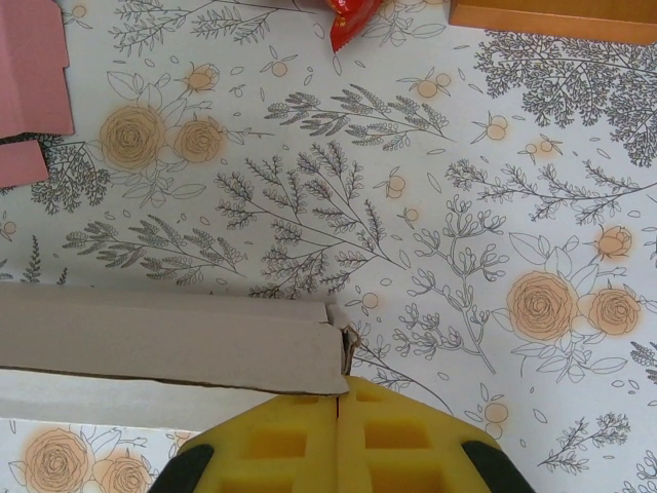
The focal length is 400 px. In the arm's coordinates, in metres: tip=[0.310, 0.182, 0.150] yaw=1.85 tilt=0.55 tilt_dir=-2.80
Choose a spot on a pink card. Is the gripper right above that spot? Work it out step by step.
Pink card: at (22, 158)
Spot straight below the gripper: (343, 336)
Gap right in the picture ≈ -0.188 m
Gap up in the picture ≈ 0.107 m
Picture right, in the arm's axes = (cos(yaw), sin(yaw)) = (cos(1.85), sin(1.85)) = (-0.276, 0.961)
Picture up, in the arm's axes = (-sin(yaw), cos(yaw)) = (-0.961, -0.276)
Move = gap right × picture right + gap up × picture up = -0.188 × (-0.276, 0.961) + 0.107 × (-0.961, -0.276) = (-0.051, -0.210) m
Goal = tip + move = (0.310, 0.182) + (-0.051, -0.210) = (0.259, -0.028) m
Distance to move = √((-0.051)² + (-0.210)²) = 0.216 m
Lined up (within 0.02 m)? 0.216 ≥ 0.02, so no
